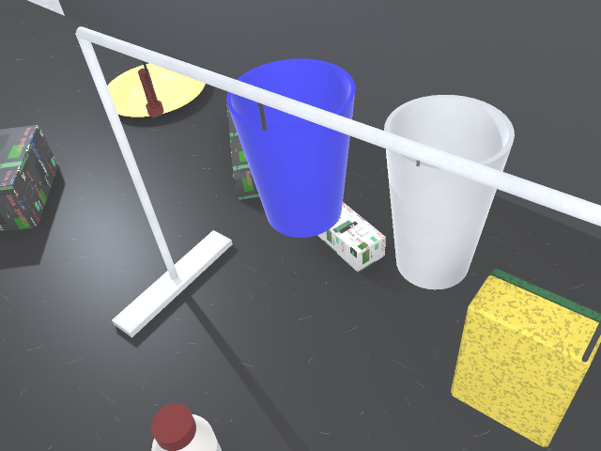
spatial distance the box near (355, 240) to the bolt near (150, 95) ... 0.291m
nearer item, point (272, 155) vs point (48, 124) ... Point (272, 155)
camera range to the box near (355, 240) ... 0.625m
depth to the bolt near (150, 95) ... 0.421m
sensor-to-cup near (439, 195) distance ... 0.311m
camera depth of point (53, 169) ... 0.805m
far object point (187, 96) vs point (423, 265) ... Point (187, 96)
